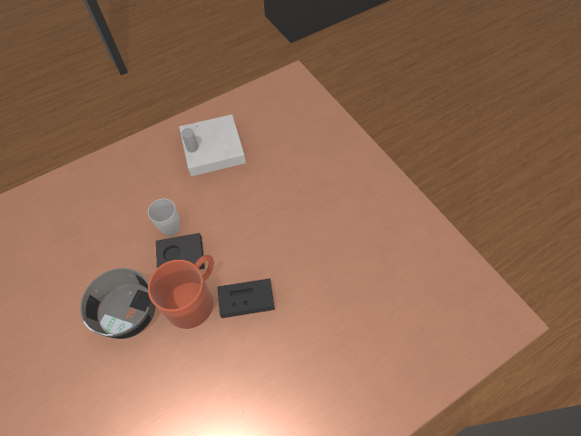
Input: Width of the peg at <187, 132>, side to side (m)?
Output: 0.025
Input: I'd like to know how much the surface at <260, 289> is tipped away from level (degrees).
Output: 0
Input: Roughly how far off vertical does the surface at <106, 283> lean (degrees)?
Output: 9
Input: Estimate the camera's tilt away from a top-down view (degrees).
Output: 30
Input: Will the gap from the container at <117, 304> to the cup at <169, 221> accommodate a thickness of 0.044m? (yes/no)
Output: yes
